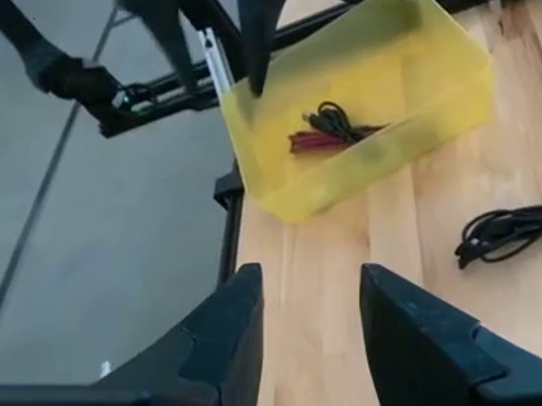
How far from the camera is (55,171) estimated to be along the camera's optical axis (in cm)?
254.8

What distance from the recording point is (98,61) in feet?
9.840

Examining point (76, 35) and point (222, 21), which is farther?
point (76, 35)

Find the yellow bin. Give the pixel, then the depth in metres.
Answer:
[358, 104], 0.560 metres

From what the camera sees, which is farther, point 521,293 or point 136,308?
point 136,308

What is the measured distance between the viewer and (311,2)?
27.83 inches

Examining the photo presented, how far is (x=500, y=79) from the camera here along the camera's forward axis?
0.486 metres

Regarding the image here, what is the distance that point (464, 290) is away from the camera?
0.398 metres

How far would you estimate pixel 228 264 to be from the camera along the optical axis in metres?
0.534

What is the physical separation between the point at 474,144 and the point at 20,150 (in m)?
2.947

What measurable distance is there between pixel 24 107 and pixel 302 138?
3117mm

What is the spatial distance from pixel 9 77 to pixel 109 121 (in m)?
3.384

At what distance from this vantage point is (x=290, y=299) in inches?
18.66

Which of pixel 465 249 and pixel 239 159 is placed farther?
pixel 239 159

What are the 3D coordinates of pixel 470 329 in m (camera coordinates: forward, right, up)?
(0.072, 0.030, -0.019)

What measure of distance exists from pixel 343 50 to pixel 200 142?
1548 mm

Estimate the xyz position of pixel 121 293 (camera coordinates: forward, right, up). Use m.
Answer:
(1.830, -0.561, -0.340)

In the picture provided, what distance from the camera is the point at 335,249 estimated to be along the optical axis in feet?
1.569
